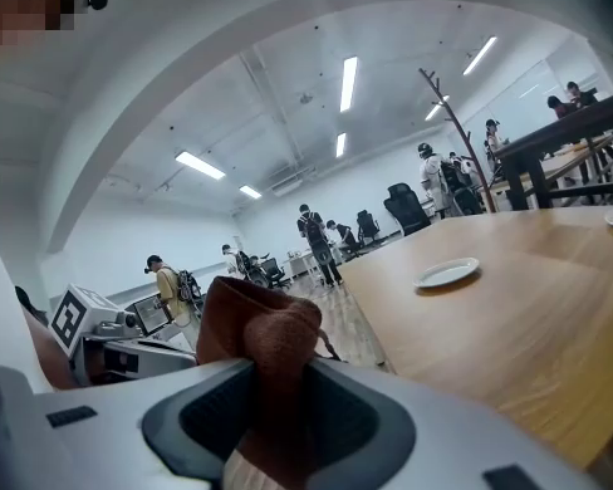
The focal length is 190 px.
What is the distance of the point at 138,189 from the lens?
8.459 feet

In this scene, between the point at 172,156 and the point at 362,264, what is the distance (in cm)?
348.5

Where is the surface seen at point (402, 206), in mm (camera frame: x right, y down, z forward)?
(1208, -494, 2323)

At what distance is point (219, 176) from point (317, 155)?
331.5 cm

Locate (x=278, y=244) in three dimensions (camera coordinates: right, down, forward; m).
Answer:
(-0.840, -0.027, 5.673)

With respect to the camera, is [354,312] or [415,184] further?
[415,184]

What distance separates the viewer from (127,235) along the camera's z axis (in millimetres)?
2402

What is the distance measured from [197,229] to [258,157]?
7.528 ft

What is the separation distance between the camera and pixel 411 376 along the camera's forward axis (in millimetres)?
215

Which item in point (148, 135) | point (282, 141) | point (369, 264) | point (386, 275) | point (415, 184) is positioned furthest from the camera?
point (415, 184)

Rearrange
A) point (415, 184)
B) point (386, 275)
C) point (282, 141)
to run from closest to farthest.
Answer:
point (386, 275) < point (282, 141) < point (415, 184)

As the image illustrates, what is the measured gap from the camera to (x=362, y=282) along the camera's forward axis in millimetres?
719

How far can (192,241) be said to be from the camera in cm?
391.5

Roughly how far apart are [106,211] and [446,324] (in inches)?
156.74

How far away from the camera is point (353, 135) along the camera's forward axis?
209.77 inches

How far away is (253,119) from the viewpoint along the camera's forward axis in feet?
10.217

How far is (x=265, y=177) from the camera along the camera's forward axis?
5.441m

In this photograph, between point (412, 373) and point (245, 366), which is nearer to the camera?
point (245, 366)

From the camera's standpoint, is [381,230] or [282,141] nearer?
[282,141]

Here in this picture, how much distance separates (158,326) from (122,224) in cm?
187.5

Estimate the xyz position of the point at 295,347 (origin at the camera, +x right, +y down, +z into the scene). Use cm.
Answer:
(-0.5, 5.3, 9.1)

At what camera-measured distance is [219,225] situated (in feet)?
16.761

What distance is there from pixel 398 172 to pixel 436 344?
20.064 feet
